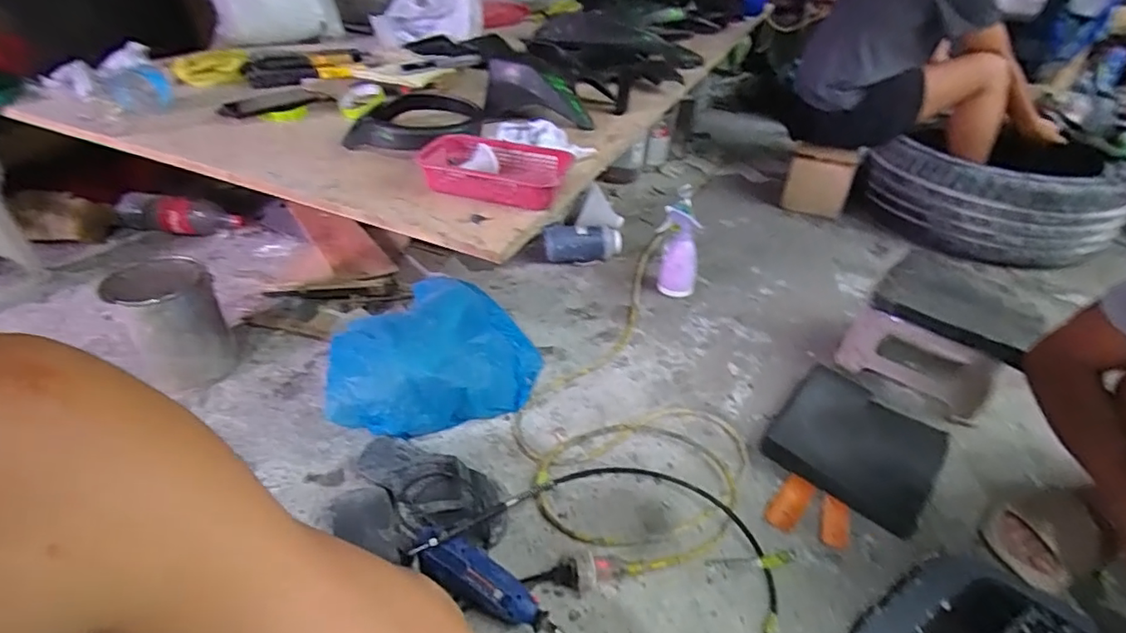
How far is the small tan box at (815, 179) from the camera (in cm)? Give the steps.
Edge pixels: (828, 147), (810, 215)
Actual size: about 22.4 cm
Apparent size = sqrt((828 - 810)^2 + (215 - 147)^2) = 70 px
Focal length: about 560 px
Depth = focal length * actual size / apparent size = 560 * 22.4 / 70 = 179.2 cm
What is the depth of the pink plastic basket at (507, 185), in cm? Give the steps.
Edge pixels: (416, 158), (562, 182)
Actual size: about 23.4 cm
Apparent size = sqrt((562 - 416)^2 + (182 - 158)^2) = 148 px
Depth = focal length * actual size / apparent size = 560 * 23.4 / 148 = 88.5 cm
